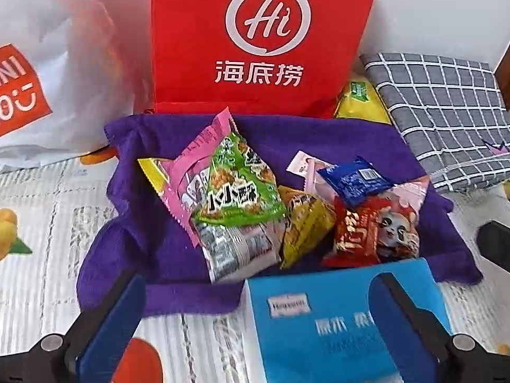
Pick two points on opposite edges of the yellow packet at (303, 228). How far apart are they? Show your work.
Real size ≈ 4.2 cm
Edges: (286, 228), (333, 228)
Apparent size = 333 - 286 = 47 px
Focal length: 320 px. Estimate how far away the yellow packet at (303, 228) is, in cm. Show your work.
Distance = focal length · real size / apparent size = 320 · 4.2 / 47 = 28.6 cm
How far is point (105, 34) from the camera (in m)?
0.274
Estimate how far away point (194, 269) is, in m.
0.264
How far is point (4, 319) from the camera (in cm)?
19.7
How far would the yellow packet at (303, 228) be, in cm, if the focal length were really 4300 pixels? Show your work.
Distance = focal length · real size / apparent size = 4300 · 4.2 / 47 = 384.3 cm
